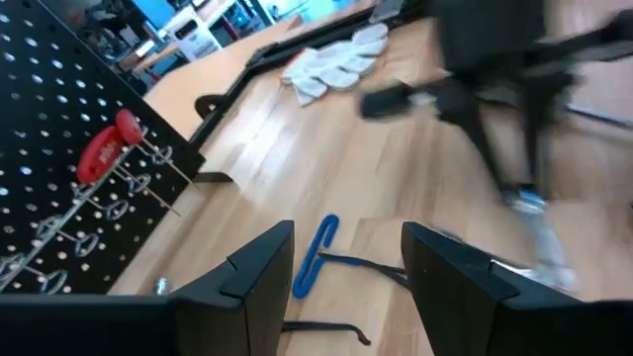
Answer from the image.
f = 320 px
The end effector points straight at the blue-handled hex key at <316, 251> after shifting 0.013 m to the left and 0.097 m down.
